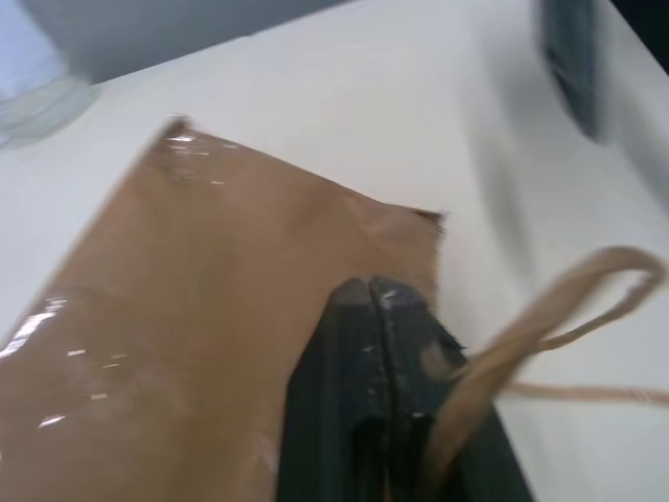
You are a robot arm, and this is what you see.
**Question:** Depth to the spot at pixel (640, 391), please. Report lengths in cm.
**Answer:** around 13.4 cm

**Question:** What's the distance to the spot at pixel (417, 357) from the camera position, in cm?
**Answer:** around 6.6 cm

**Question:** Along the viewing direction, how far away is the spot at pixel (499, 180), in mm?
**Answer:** around 231 mm

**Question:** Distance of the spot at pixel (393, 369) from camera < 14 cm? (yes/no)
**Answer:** yes

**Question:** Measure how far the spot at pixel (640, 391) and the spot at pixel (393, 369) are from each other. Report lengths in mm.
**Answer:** around 117 mm

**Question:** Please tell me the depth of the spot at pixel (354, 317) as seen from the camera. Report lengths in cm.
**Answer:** around 7.3 cm

